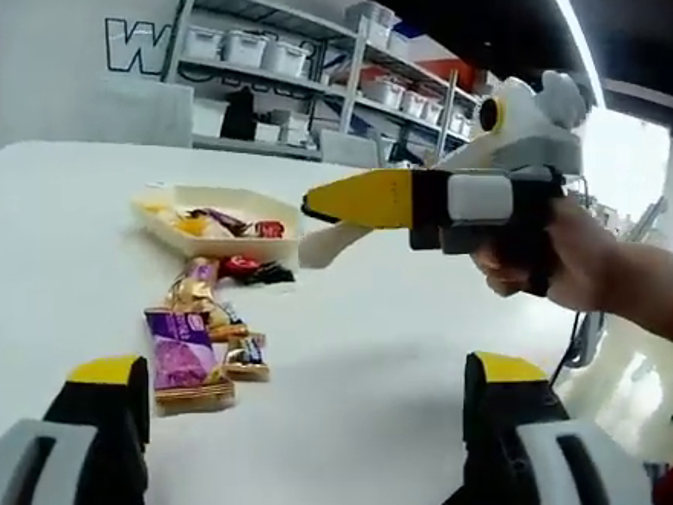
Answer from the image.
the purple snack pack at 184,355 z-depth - 15.6 cm
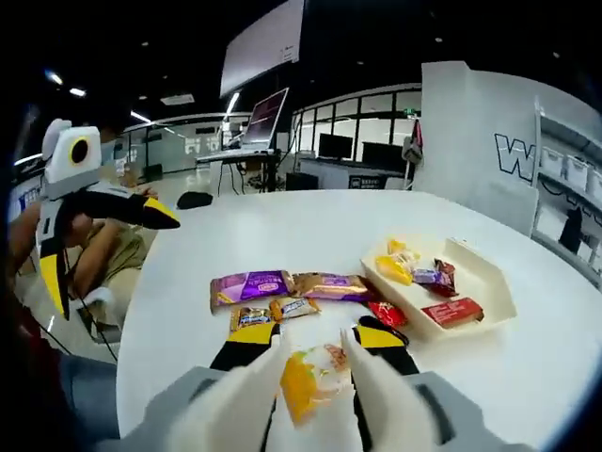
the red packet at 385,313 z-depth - 15.5 cm
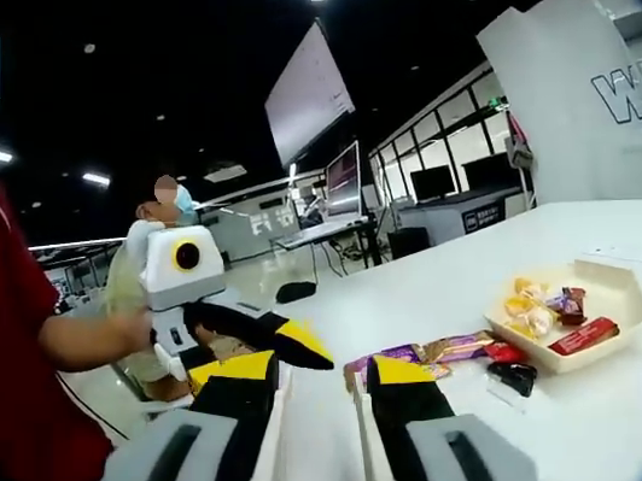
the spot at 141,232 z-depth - 18.1 cm
